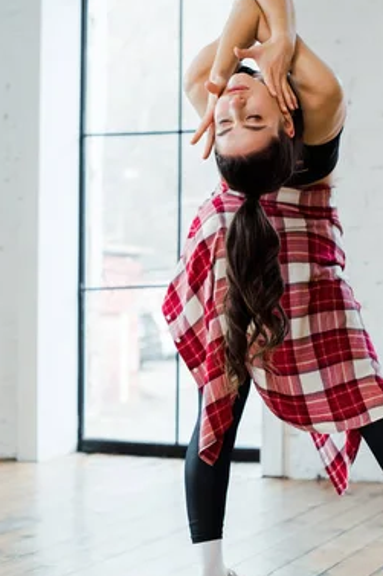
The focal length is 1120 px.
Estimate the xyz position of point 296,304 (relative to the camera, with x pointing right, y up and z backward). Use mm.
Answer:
(193, -31, -2048)

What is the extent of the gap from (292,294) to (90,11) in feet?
10.3

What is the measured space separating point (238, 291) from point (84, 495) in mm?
1882

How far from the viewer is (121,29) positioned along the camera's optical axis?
15.8 ft

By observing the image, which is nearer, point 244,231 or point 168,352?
point 244,231

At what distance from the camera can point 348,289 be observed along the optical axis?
2106 millimetres

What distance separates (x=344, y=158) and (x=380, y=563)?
5.94 ft

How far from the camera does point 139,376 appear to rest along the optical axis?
15.6 ft

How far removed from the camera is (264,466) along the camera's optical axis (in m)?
4.16

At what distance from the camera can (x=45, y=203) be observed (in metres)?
4.57

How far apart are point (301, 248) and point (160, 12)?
2899 mm

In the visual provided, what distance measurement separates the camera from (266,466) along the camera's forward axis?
164 inches

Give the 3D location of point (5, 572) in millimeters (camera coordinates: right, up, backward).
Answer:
(-434, -662, -2609)

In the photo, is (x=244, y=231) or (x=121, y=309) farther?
(x=121, y=309)

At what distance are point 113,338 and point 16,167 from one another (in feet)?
2.76

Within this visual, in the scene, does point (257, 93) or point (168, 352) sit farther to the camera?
point (168, 352)

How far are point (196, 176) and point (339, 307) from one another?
2644 millimetres

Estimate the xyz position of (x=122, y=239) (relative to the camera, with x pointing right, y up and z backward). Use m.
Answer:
(-0.29, 0.21, -4.80)

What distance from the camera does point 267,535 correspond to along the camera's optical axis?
304 cm

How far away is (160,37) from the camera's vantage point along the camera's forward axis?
15.5ft

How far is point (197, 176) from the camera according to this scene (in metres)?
4.65
